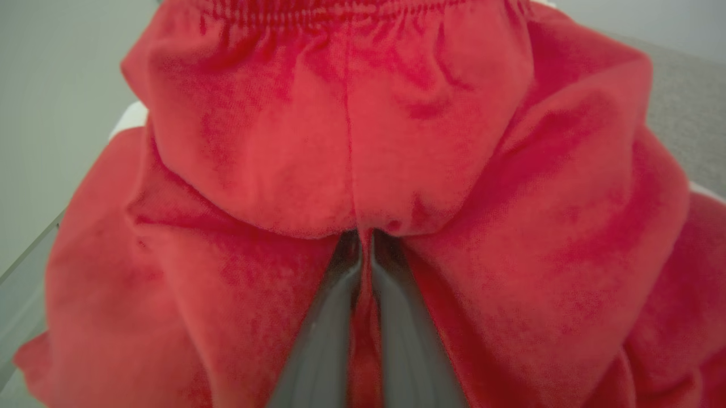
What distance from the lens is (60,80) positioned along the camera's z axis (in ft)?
1.524

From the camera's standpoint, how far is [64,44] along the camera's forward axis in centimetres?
44.2

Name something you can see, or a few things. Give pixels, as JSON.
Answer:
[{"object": "pale wall", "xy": [50, 113]}]
